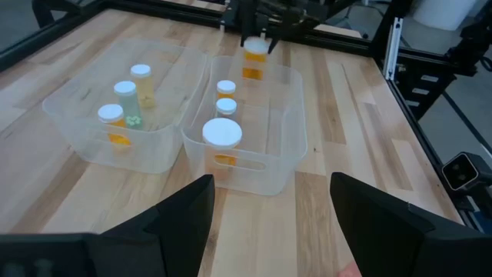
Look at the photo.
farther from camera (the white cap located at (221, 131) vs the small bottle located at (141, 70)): small bottle
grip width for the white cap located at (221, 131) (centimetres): 4.4
